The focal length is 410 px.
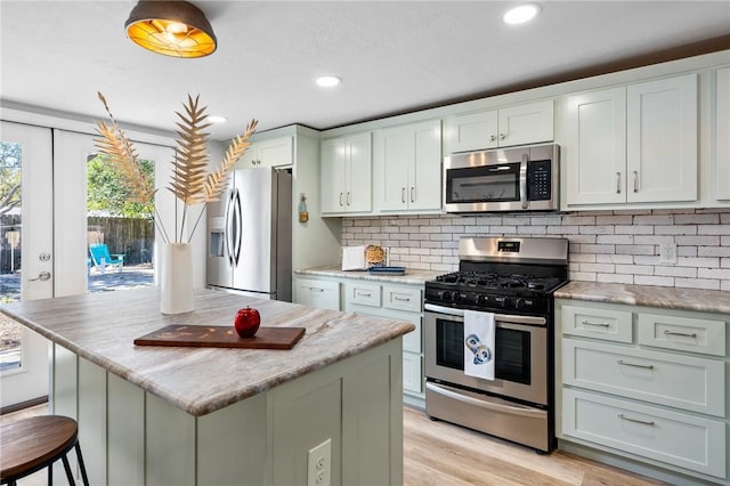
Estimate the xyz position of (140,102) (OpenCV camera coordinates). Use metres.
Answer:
(-1.65, -1.04, 3.03)

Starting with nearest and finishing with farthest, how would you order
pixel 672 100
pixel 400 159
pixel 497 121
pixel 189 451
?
1. pixel 189 451
2. pixel 672 100
3. pixel 497 121
4. pixel 400 159

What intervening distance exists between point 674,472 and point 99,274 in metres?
4.30

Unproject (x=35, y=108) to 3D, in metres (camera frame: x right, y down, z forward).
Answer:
(-2.49, -1.01, 3.11)

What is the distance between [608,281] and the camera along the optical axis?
2.74 m

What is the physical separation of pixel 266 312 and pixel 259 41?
1.36m

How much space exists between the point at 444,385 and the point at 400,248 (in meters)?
1.35

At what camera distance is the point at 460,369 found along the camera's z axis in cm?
269

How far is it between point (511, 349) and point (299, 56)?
211cm

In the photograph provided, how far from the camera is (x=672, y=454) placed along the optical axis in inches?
82.6

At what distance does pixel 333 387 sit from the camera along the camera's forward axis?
127 cm

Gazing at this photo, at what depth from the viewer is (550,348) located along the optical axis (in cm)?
239

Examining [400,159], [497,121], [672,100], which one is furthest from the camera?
[400,159]

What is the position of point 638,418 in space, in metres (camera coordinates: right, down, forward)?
(1.45, 0.93, 2.18)

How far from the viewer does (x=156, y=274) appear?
4000 millimetres

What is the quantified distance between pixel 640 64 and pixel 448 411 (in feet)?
8.08

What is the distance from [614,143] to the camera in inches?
96.0

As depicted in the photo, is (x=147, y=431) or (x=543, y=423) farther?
(x=543, y=423)

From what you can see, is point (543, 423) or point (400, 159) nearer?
point (543, 423)

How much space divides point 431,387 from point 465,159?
1618 millimetres

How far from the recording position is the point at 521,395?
96.9 inches

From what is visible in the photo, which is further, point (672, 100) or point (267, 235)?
point (267, 235)

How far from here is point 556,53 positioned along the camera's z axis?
227 cm
